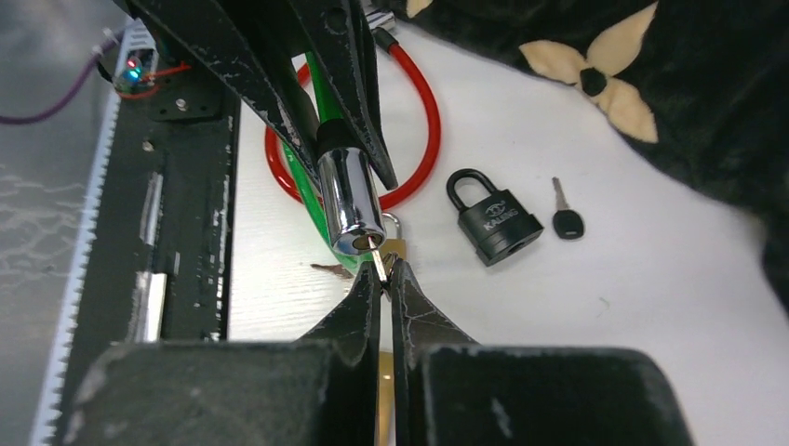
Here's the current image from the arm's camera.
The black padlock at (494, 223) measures 54 mm across.
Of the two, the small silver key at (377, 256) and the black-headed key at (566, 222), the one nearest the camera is the small silver key.
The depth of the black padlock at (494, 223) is 330 mm.
